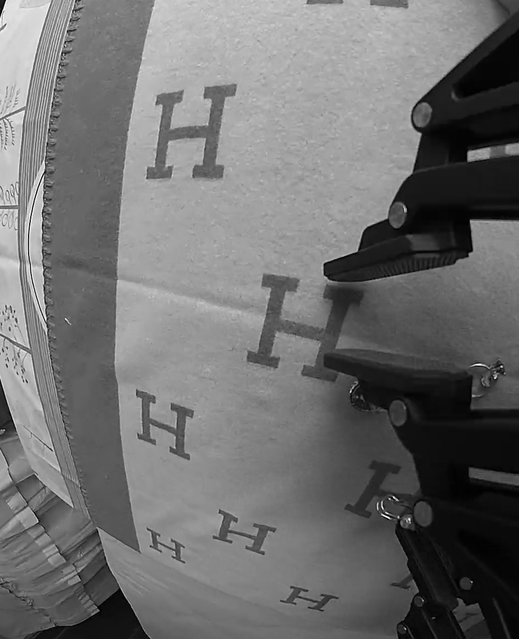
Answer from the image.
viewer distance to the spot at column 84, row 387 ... 22.6 centimetres
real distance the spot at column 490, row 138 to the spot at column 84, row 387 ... 26.8 centimetres
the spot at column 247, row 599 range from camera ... 26.2 centimetres
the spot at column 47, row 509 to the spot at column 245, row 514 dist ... 128.2 centimetres
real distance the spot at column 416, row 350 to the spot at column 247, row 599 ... 31.9 centimetres
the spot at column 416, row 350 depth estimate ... 13.2 centimetres
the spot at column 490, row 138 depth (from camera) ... 5.5 centimetres
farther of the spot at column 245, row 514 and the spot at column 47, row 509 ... The spot at column 47, row 509
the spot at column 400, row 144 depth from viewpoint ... 10.9 centimetres
